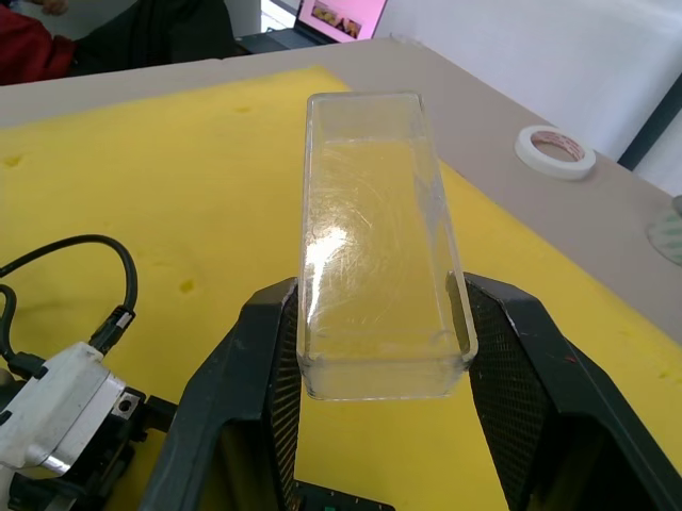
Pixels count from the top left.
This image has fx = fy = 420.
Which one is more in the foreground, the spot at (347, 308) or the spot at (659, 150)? The spot at (347, 308)
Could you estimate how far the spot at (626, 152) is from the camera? 92.7 centimeters
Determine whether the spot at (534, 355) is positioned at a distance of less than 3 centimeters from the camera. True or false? False
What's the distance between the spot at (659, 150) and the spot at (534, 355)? 106.6 centimeters
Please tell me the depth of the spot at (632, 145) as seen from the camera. 91.3 centimeters
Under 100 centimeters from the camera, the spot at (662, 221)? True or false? True
